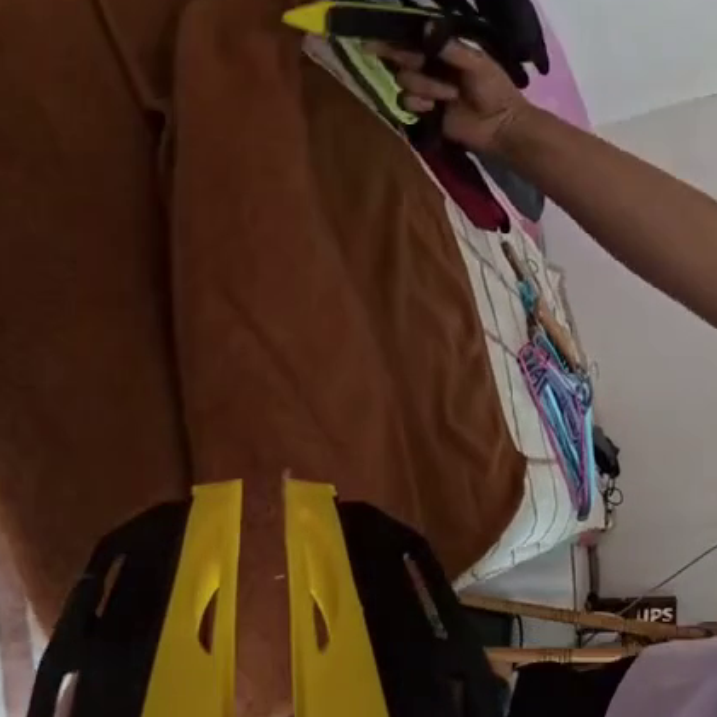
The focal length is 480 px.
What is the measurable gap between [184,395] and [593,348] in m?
2.361

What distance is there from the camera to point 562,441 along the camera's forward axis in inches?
49.57

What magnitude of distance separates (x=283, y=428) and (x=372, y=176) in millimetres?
453

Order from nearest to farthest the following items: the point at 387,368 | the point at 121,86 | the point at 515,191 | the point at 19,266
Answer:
1. the point at 19,266
2. the point at 121,86
3. the point at 387,368
4. the point at 515,191

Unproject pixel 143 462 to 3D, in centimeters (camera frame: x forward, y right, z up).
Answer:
(21.4, -10.4, -4.8)

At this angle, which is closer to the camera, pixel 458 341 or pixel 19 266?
pixel 19 266

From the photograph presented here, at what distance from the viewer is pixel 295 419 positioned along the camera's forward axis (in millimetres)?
311

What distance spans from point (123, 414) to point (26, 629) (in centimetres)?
11.2

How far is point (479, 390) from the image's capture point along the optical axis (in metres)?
0.737

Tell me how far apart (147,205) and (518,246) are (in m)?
1.554

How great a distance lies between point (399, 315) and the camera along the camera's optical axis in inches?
21.57

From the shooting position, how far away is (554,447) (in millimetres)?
1178

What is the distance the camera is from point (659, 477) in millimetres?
1949

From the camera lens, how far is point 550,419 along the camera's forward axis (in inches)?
48.13

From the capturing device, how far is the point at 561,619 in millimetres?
1477

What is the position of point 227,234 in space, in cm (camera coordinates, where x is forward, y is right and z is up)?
(32.0, -8.5, 8.7)

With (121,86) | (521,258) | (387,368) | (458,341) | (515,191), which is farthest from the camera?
(521,258)

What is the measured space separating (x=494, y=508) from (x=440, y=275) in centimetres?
33.9

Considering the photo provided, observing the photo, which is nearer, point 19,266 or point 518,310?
point 19,266

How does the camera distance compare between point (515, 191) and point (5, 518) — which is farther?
point (515, 191)

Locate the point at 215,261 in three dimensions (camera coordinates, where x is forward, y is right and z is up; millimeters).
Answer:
(303, -89, 65)

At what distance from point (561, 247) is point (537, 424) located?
168.5cm

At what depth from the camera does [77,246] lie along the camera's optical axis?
0.233m
